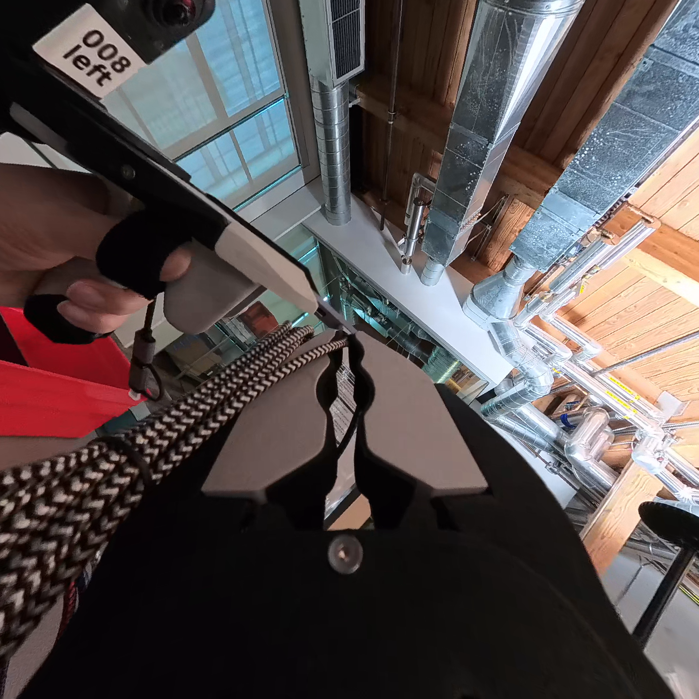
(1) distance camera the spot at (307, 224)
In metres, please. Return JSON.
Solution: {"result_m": 3.646}
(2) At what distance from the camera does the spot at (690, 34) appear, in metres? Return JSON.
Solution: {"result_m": 1.038}
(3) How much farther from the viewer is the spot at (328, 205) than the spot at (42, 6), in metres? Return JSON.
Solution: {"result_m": 3.278}
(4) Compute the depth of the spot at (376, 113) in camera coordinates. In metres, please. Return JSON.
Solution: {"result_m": 2.619}
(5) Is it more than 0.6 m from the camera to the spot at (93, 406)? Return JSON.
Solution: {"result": false}
